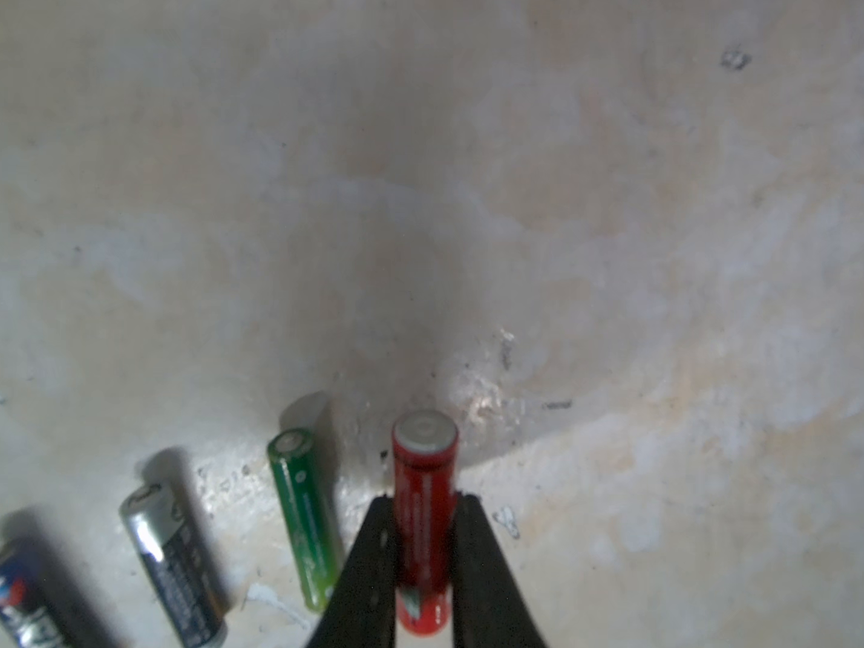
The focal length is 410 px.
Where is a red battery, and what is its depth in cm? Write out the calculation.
Location: (423, 535)
Edge pixels: (397, 523), (451, 523)
Span in pixels = 451 − 397 = 54 px
True span ≈ 1.1 cm
Depth = focal length × true span ÷ span in pixels = 410 × 1.1 ÷ 54 = 8.4 cm
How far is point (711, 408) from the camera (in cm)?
11.3
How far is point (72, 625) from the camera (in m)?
0.093
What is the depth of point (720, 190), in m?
0.098
